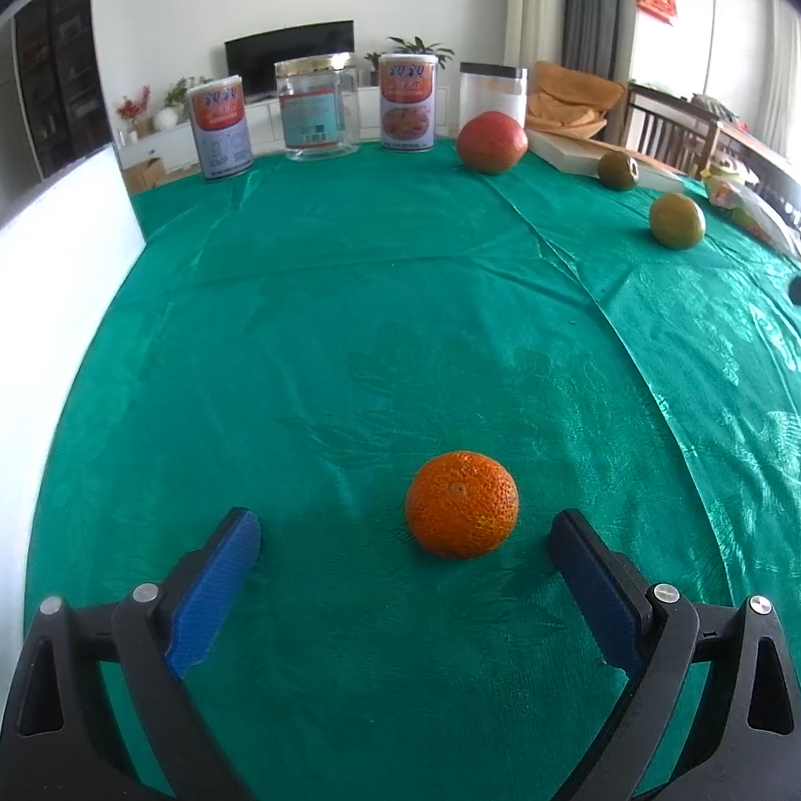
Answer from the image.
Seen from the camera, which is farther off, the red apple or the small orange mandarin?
red apple
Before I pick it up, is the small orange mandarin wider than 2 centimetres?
Yep.
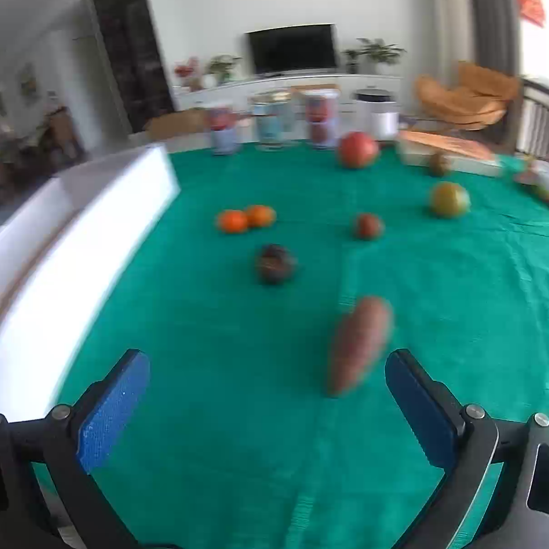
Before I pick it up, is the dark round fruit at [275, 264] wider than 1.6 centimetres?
Yep.
